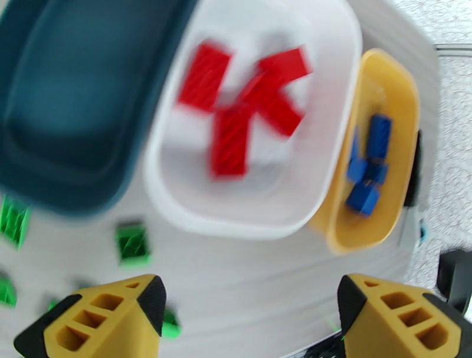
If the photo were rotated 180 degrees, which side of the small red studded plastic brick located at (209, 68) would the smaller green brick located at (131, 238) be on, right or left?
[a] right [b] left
[a]
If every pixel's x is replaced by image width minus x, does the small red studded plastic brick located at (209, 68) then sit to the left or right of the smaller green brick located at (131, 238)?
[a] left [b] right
[a]
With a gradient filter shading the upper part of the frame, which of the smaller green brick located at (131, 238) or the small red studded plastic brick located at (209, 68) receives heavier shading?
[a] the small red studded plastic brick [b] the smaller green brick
[a]
